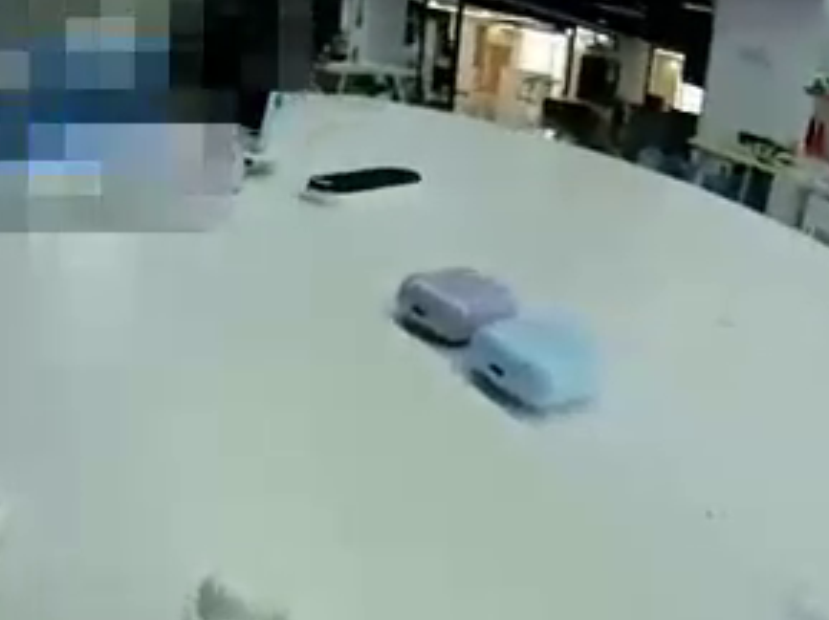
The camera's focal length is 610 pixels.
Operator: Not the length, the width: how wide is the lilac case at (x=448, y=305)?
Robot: It measures about 5.5 cm.
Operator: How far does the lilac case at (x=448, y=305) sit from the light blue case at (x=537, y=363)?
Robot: It's about 5.7 cm.
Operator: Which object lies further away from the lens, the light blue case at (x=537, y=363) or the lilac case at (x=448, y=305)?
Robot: The lilac case, it's more distant.
